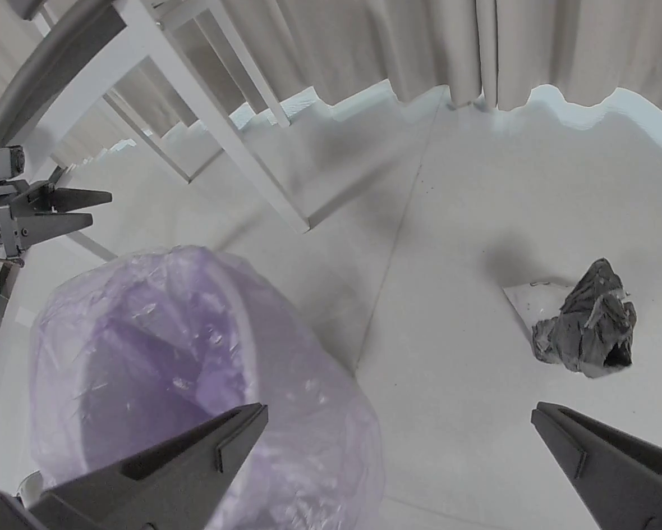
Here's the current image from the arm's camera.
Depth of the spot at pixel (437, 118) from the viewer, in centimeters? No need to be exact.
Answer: about 53 cm
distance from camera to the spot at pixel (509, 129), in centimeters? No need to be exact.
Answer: about 45 cm
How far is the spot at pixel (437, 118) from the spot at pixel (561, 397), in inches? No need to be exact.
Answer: about 21 in
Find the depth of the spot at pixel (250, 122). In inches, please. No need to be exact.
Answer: about 33 in
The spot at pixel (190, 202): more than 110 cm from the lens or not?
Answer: no
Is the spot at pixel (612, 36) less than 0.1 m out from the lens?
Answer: no
